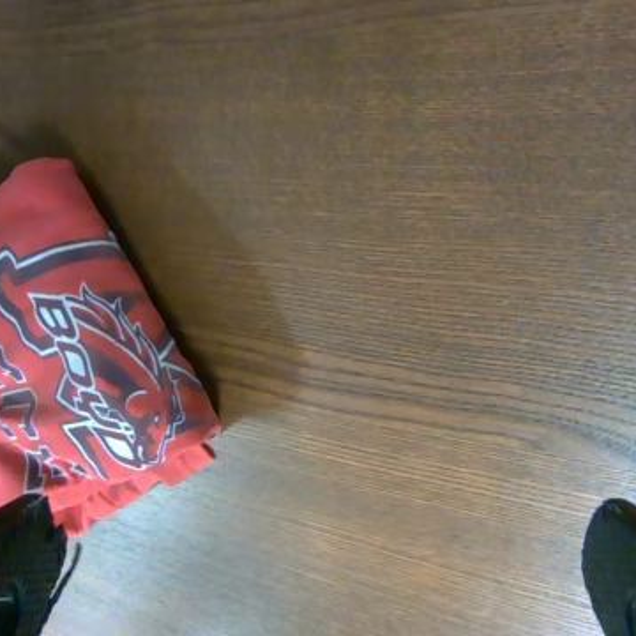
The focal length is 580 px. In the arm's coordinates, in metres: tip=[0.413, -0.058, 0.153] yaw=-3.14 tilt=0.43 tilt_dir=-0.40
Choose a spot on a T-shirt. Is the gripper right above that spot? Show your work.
T-shirt: pixel (89, 424)
Going straight down, the gripper lands at: (475, 306)
Error right in the picture ≈ -0.174 m
Error up in the picture ≈ -0.068 m
Picture right, in the arm's axes = (cos(yaw), sin(yaw)) = (cos(-3.14), sin(-3.14)) = (-1.000, -0.002)
Picture up, in the arm's axes = (-sin(yaw), cos(yaw)) = (0.002, -1.000)
Move = error right * picture right + error up * picture up = -0.174 * (-1.000, -0.002) + (-0.068) * (0.002, -1.000) = (0.174, 0.068) m
New position = tip + move = (0.413, -0.058) + (0.174, 0.068) = (0.587, 0.010) m
Distance to move = sqrt(0.174^2 + 0.068^2) = 0.187 m
Lined up (within 0.02 m)? 0.187 >= 0.02, so no
